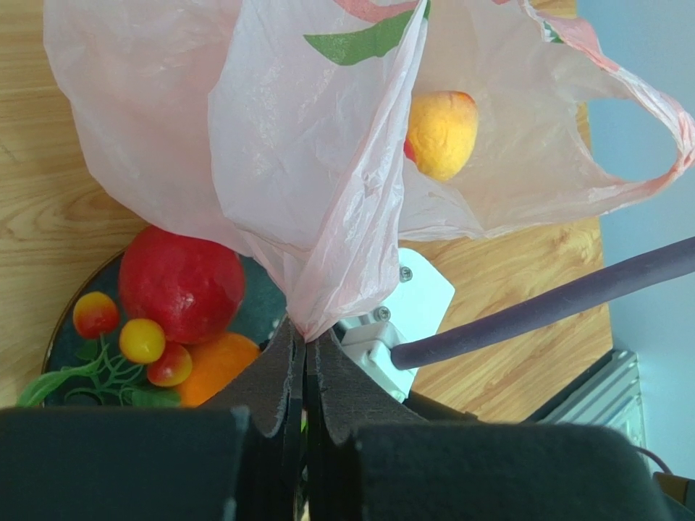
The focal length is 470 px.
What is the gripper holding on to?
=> The gripper is pinching part of a thin, pale plastic bag.
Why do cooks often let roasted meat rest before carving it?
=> Resting helps the meat hold on to its juices, so less runs out when it is cut.
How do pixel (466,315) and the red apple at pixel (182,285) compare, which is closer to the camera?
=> the red apple at pixel (182,285)
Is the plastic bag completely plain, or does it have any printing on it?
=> It has some red and green printing on it.
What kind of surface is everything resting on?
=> Everything is resting on a light brown surface with a wood grain.
